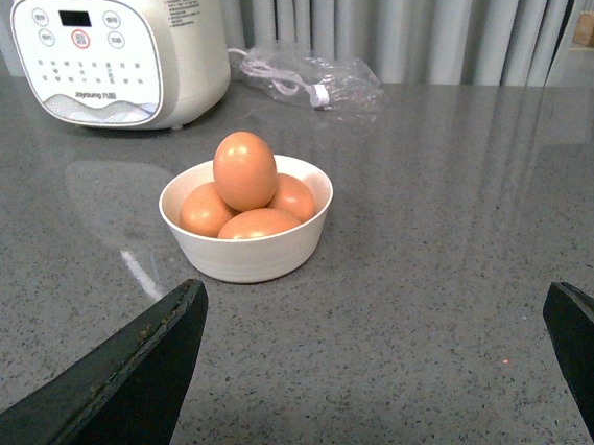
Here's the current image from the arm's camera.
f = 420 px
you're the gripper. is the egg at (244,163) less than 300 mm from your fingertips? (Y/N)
Y

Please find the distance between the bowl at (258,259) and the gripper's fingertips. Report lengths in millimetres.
roughly 167 mm

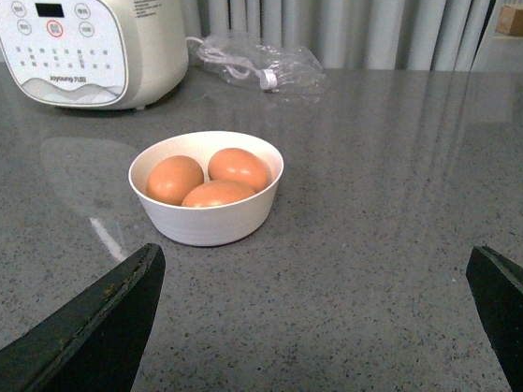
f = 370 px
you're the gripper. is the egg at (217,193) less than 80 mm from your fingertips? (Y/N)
N

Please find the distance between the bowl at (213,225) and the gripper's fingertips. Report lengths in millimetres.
roughly 164 mm

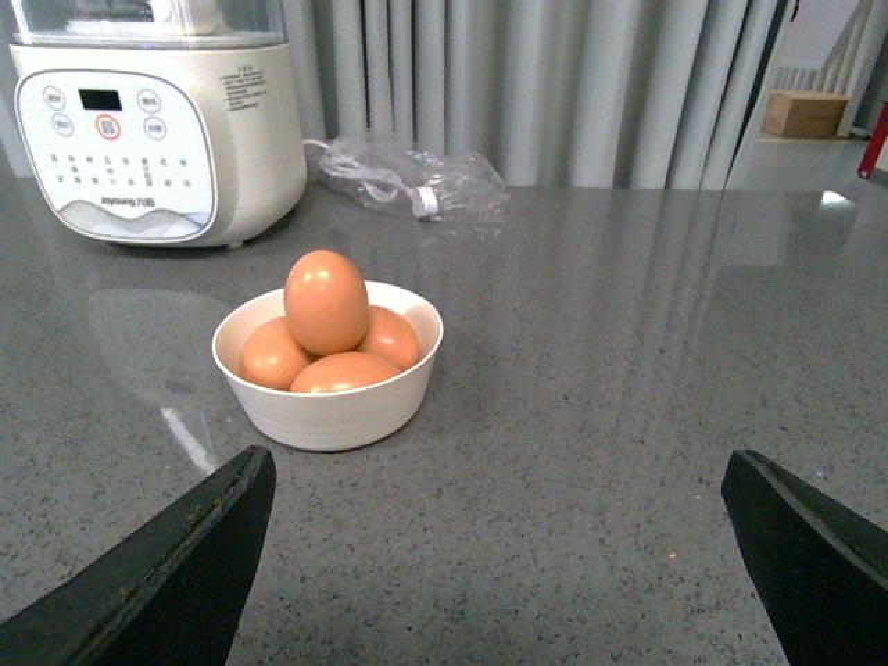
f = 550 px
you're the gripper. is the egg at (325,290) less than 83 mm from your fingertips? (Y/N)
N

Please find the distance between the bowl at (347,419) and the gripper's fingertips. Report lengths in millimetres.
roughly 166 mm

